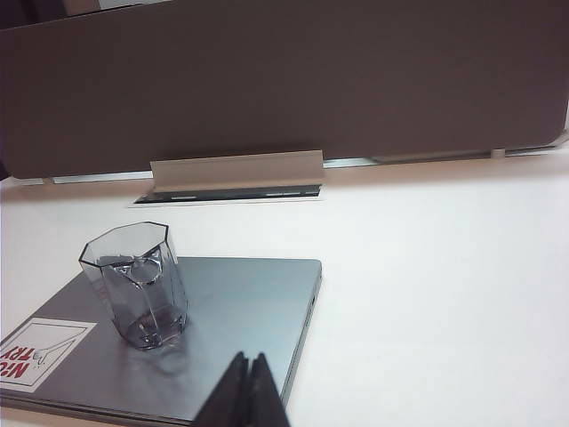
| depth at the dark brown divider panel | 80.5 cm |
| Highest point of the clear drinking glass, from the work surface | 12.3 cm |
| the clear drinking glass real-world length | 12.2 cm |
